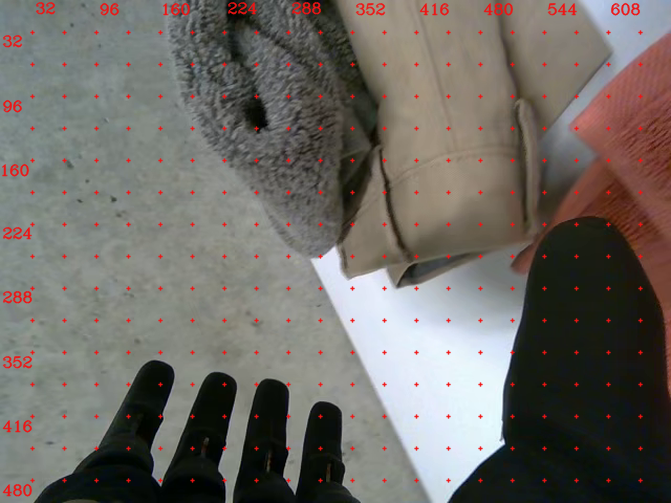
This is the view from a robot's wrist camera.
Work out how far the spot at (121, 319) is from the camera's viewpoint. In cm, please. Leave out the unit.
51.0

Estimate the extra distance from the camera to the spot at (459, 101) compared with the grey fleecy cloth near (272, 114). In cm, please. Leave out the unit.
2.7

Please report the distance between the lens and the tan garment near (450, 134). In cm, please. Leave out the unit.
15.4

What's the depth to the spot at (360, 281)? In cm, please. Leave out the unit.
45.2

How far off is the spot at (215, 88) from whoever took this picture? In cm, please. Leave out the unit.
12.9

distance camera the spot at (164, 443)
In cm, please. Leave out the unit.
48.4

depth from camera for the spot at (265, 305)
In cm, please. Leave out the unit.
56.2

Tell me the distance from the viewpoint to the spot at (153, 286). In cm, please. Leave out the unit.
53.0

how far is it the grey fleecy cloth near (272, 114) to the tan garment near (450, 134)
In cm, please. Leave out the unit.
6.8

